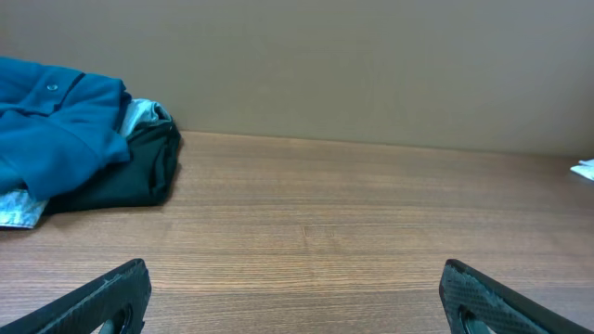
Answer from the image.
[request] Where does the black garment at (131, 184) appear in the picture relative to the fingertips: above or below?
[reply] In the picture, the black garment at (131, 184) is above the fingertips.
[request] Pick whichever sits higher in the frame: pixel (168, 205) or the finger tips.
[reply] Pixel (168, 205) is higher in the frame.
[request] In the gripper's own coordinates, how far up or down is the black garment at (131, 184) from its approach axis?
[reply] Shift 10.6 centimeters down.
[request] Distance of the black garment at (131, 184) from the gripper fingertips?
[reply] My estimate: 33.8 centimeters.
